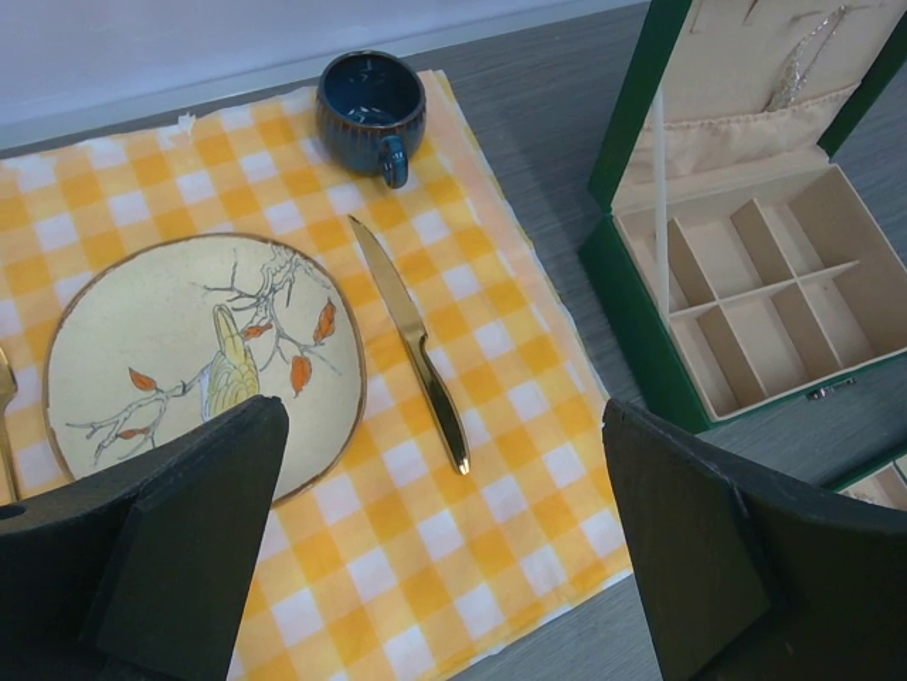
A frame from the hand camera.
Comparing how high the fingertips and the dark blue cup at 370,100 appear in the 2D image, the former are lower.
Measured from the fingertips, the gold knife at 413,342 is 0.260 m away.
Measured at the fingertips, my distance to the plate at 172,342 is 0.290 m.
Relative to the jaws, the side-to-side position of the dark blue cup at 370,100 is 0.062 m to the left.
